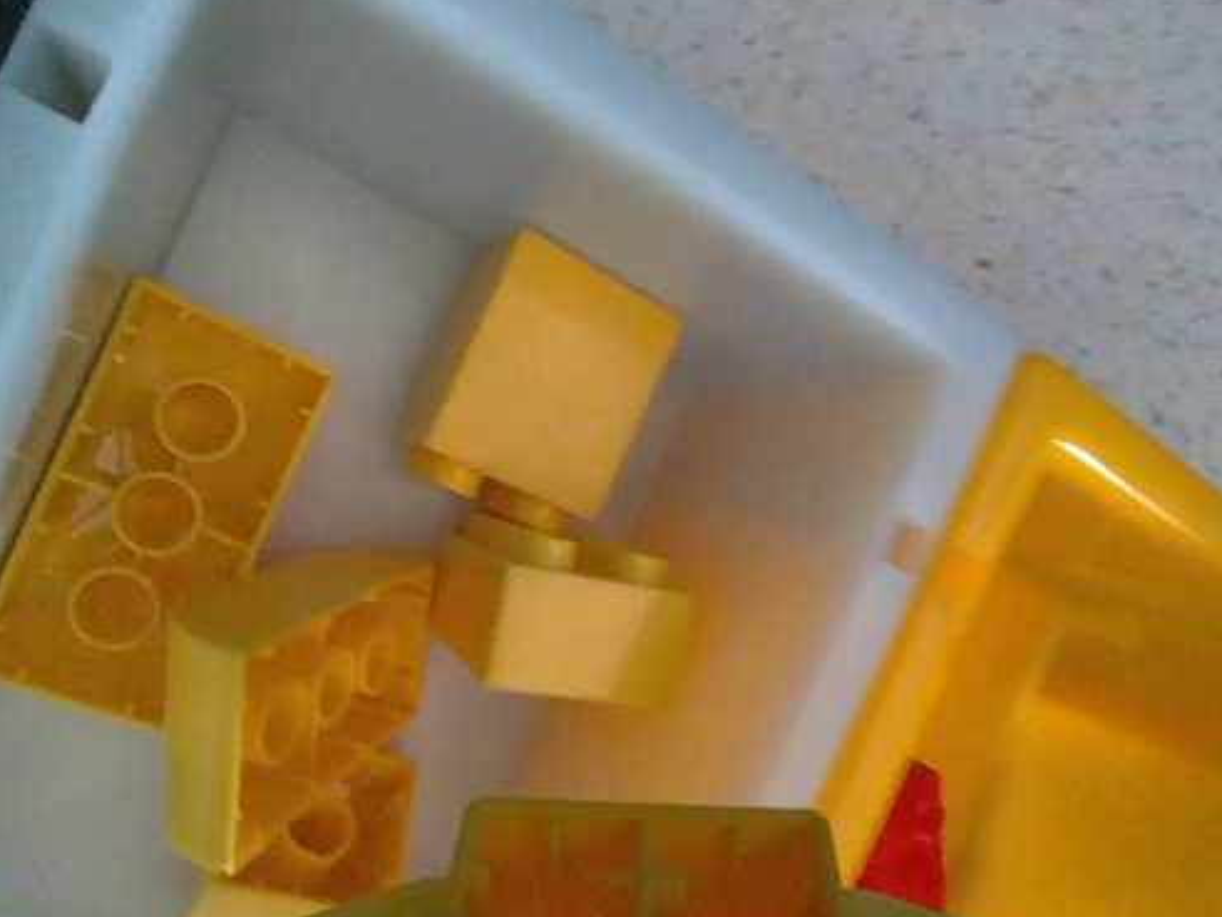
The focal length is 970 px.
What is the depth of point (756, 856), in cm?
8.1
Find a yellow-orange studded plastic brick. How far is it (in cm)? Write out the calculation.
Pixel: (194, 418)
Edge pixels: (67, 697), (236, 326)
Span in the image = sqrt((236 - 67)^2 + (697 - 326)^2) = 408 px
Physical span ≈ 6.2 cm
Depth = focal length * physical span / span in the image = 970 * 6.2 / 408 = 14.7 cm
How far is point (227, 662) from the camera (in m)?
0.12
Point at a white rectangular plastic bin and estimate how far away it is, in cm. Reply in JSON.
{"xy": [299, 152], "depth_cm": 16.4}
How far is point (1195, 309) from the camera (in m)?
0.26
